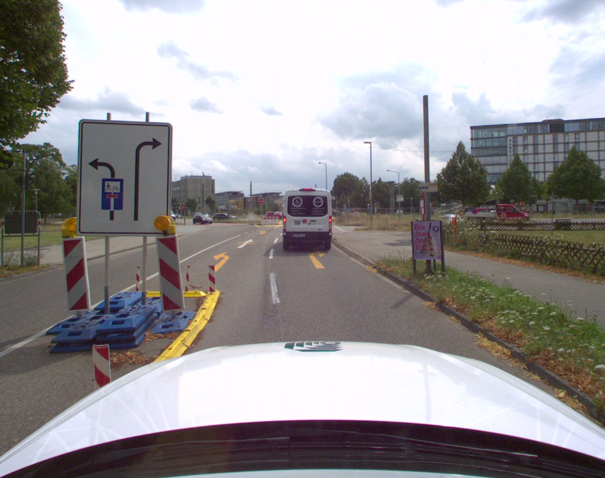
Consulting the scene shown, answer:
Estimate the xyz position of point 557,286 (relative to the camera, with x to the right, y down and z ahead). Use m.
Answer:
(4.74, 0.86, 6.40)

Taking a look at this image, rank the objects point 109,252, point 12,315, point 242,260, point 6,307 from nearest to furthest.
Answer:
point 12,315, point 6,307, point 242,260, point 109,252

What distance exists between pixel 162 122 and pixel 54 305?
12.9 ft

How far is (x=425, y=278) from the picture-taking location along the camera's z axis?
20.6 feet

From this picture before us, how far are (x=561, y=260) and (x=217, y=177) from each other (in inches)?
307

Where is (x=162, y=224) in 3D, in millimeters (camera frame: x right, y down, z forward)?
(-2098, -226, 5233)

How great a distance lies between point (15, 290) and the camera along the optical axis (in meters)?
7.98

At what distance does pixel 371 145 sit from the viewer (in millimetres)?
27500

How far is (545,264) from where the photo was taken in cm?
834

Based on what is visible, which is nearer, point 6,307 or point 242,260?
point 6,307

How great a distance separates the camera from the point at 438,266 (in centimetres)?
809

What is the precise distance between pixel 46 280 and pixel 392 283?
8.73m

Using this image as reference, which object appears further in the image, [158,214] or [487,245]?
[487,245]

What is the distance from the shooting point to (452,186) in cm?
6433

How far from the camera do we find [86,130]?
478 cm

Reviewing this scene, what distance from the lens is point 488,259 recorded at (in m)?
9.77

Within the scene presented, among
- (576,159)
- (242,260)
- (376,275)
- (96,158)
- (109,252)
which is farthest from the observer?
(576,159)

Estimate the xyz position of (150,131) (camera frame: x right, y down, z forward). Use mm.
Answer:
(-2183, -1530, 4882)

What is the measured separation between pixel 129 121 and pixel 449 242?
11450 millimetres

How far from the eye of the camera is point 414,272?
25.0 feet

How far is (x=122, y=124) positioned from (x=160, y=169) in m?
0.97

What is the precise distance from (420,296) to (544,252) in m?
4.46

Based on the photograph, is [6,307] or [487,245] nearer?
[6,307]
